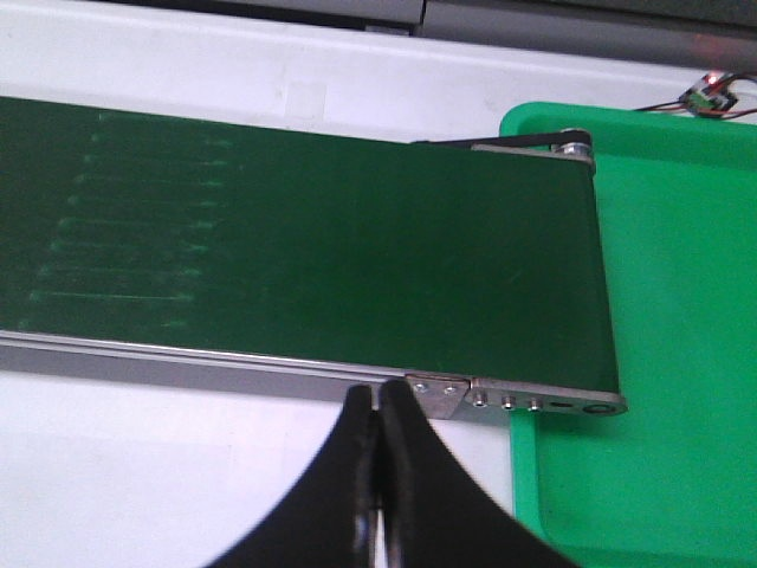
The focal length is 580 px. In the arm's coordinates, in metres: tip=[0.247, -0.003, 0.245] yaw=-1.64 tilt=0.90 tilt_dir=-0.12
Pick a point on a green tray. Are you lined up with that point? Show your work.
Green tray: pixel (662, 356)
Spot straight below the gripper: (363, 550)
Error right in the image ≈ 0.196 m
Error up in the image ≈ 0.114 m
Image right, in the arm's axes = (cos(yaw), sin(yaw)) = (cos(-1.64), sin(-1.64)) = (-0.069, -0.998)
Image up, in the arm's axes = (-sin(yaw), cos(yaw)) = (0.998, -0.069)
Move = error right · image right + error up · image up = 0.196 · (-0.069, -0.998) + 0.114 · (0.998, -0.069) = (0.100, -0.203) m
Target = tip + move = (0.247, -0.003) + (0.100, -0.203) = (0.347, -0.206) m
Distance to move = √(0.100² + (-0.203)²) = 0.226 m
Lined up (within 0.02 m)? 0.226 ≥ 0.02, so no
